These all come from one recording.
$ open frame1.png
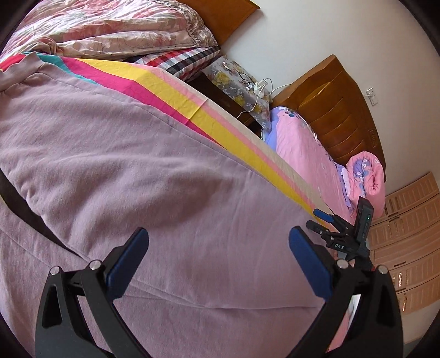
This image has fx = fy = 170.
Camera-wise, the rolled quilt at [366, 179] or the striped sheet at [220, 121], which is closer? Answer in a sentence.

It looks like the striped sheet is nearer.

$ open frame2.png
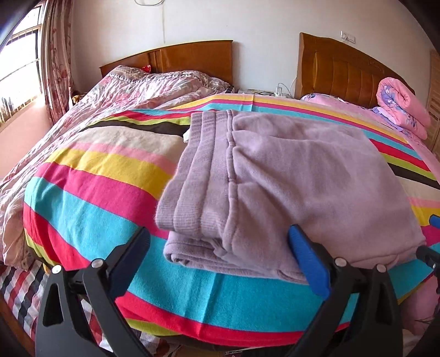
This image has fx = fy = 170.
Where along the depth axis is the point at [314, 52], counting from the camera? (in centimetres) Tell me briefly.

99.2 centimeters.

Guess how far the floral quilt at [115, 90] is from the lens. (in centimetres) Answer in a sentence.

The floral quilt at [115, 90] sits about 114.6 centimeters away.

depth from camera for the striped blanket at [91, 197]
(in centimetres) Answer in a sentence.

I'd say 18.4 centimeters.

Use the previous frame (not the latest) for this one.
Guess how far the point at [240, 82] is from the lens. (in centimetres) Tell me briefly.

96.4 centimeters.

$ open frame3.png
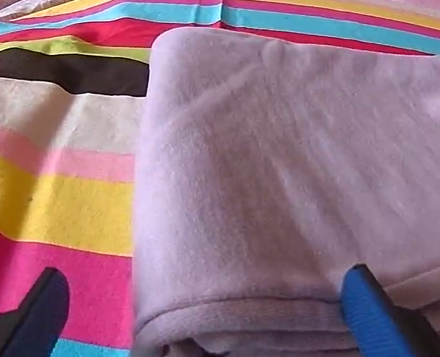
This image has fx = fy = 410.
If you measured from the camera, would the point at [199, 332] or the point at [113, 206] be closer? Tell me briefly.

the point at [199, 332]

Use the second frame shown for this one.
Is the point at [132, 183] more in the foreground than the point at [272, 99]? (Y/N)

Y.

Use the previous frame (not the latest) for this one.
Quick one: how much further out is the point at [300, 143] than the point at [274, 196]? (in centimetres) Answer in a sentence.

It's 3.7 centimeters farther away.

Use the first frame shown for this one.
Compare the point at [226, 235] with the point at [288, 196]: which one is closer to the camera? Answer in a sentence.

That's the point at [226, 235].

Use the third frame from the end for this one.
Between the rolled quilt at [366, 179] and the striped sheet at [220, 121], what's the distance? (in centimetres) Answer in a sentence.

The distance is about 144.8 centimeters.

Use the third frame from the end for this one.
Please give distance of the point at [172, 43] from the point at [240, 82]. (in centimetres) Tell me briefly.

Estimated: 50.4 centimeters.

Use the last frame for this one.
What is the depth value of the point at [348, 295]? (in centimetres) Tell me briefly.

10.8 centimeters, roughly.

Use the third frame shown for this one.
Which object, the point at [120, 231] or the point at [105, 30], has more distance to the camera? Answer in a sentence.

The point at [105, 30] is farther.

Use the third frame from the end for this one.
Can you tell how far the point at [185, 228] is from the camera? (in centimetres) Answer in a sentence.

It's roughly 19.9 centimeters from the lens.

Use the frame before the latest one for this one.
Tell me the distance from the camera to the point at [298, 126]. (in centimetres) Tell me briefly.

Close to 22.5 centimeters.

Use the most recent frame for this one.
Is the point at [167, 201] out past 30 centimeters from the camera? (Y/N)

N.

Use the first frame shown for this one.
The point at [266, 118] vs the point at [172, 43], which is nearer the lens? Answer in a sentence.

The nearer one is the point at [172, 43].

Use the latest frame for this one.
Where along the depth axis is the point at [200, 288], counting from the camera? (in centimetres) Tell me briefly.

Depth: 10.8 centimeters.

